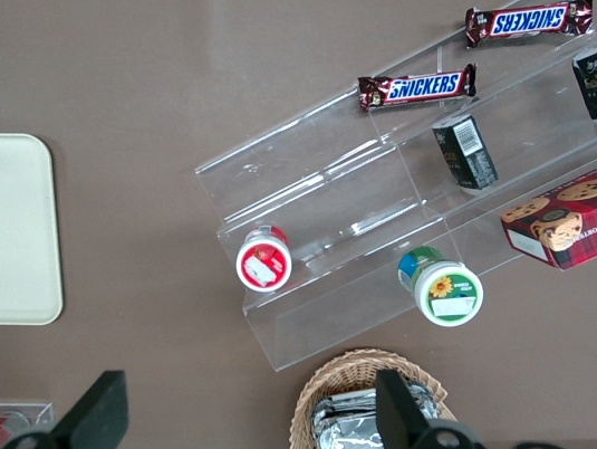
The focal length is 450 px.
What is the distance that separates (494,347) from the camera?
2.049 ft

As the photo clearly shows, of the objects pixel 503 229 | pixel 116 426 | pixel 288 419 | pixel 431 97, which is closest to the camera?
pixel 116 426

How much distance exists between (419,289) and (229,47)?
36.9 cm

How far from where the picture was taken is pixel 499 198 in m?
0.562

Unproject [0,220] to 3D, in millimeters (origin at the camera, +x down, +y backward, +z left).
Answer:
(-5, -577, 394)

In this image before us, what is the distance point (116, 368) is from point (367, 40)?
1.792 ft

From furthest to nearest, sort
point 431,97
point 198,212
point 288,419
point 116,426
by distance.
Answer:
point 288,419
point 198,212
point 431,97
point 116,426

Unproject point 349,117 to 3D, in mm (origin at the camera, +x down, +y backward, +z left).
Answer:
(-133, -554, -64)

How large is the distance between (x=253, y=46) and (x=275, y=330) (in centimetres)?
34.9

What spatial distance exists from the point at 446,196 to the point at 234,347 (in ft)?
1.147

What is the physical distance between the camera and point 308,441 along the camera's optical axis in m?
0.614

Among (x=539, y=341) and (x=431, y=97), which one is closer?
(x=431, y=97)

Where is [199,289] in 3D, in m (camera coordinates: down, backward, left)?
(0.089, -0.597, 0.135)

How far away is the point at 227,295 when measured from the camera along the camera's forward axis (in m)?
0.601

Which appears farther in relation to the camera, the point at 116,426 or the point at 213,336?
the point at 213,336

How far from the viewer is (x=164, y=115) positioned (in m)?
0.551

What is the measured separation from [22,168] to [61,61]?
144mm

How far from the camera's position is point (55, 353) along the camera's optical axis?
24.07 inches

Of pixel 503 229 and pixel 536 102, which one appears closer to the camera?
pixel 503 229

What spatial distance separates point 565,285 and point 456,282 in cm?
34.2

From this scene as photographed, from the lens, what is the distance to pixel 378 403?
0.135 metres

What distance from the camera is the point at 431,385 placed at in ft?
1.935

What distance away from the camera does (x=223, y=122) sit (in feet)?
1.816
